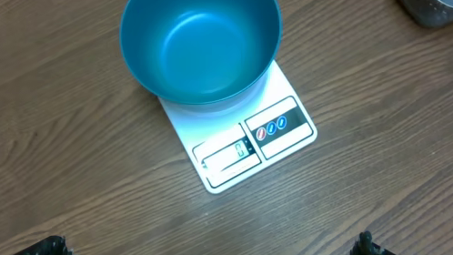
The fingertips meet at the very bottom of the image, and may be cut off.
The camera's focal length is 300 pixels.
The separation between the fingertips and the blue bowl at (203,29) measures 33.1 cm.
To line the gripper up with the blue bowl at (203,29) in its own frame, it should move 1.2 cm to the left and 4.4 cm up.
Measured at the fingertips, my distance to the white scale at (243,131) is 27.3 cm.
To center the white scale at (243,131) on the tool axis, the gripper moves 3.7 cm to the right and 6.7 cm down.
